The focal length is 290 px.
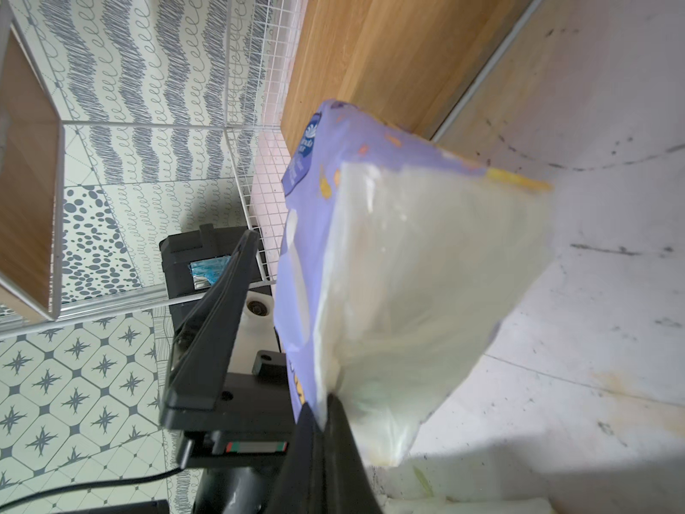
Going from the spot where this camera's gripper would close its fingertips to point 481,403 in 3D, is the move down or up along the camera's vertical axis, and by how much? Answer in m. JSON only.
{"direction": "down", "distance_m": 0.035}

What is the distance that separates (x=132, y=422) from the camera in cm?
64.0

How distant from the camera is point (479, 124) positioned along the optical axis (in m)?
0.16

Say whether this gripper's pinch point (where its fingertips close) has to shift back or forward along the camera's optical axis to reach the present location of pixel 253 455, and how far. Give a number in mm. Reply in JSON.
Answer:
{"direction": "forward", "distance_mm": 43}

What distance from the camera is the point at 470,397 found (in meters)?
0.19

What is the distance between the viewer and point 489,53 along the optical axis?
0.14 m

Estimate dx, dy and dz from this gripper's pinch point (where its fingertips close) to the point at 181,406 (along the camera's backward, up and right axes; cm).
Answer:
(-2.3, -1.1, -6.1)

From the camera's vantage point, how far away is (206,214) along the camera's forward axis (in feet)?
2.10

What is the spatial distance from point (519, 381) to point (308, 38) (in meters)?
0.29

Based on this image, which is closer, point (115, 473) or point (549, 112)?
point (549, 112)

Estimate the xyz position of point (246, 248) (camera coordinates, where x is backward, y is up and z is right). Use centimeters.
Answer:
(-14.3, 0.4, -4.9)

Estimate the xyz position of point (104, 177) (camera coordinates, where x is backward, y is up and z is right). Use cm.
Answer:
(-46.4, 13.0, -41.5)

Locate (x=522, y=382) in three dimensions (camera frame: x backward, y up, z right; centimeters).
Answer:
(-16.2, -6.2, 9.4)

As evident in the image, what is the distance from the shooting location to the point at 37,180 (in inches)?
7.74

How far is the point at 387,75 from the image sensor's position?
0.595 ft

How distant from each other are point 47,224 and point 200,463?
208 mm

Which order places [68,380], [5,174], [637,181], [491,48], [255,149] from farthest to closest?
1. [68,380]
2. [255,149]
3. [5,174]
4. [491,48]
5. [637,181]

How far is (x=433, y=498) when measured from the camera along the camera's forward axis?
0.784ft

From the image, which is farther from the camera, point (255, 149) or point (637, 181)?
point (255, 149)

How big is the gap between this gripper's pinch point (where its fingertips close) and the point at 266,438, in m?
0.06

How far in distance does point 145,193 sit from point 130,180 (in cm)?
3.9

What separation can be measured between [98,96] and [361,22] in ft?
1.31

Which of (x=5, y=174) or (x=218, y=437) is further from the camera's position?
(x=5, y=174)

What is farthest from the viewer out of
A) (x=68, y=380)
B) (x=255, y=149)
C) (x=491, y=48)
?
(x=68, y=380)

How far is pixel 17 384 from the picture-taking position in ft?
1.95

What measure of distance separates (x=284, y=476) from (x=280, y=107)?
40.1 centimetres

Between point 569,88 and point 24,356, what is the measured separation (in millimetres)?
1023
